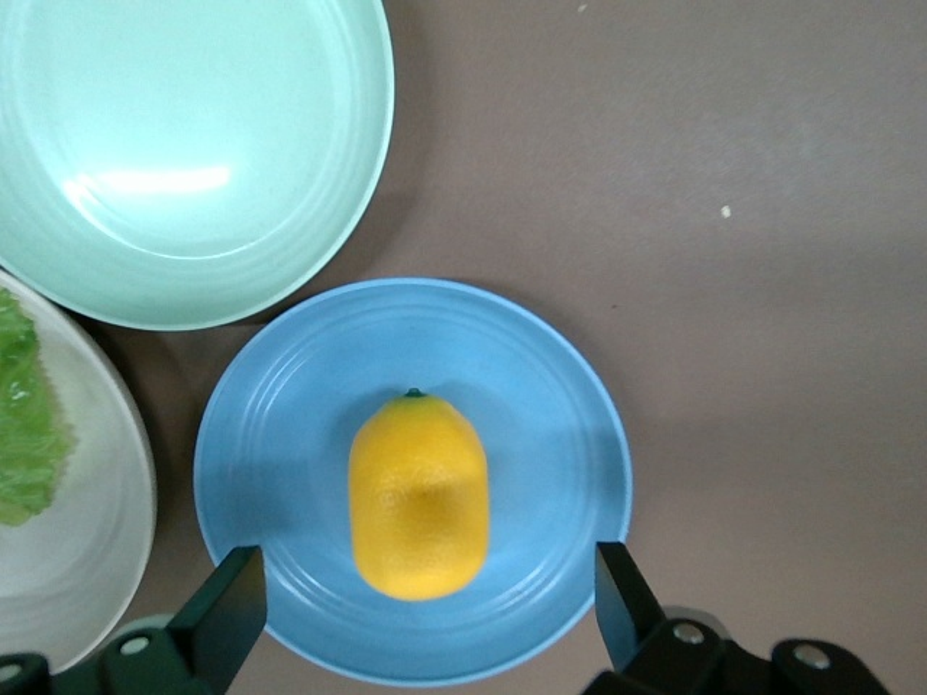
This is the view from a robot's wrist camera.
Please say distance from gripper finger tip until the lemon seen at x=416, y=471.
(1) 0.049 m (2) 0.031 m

(1) 0.049 m

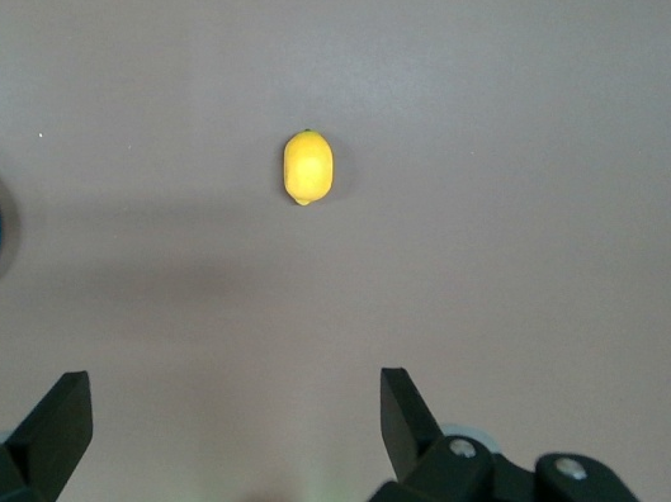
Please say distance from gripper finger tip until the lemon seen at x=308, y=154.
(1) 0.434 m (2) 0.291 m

(1) 0.434 m

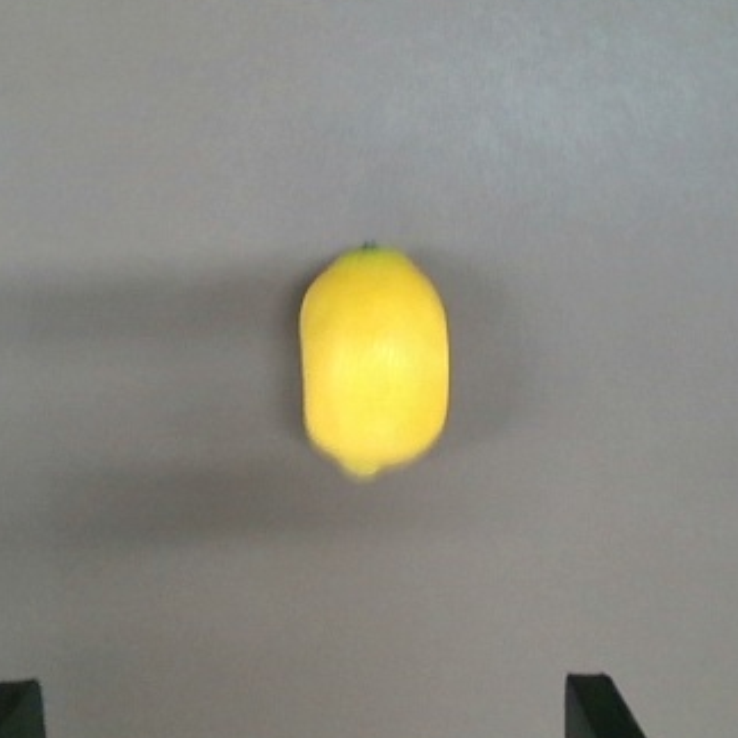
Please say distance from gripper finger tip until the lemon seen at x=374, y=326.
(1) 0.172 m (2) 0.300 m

(1) 0.172 m

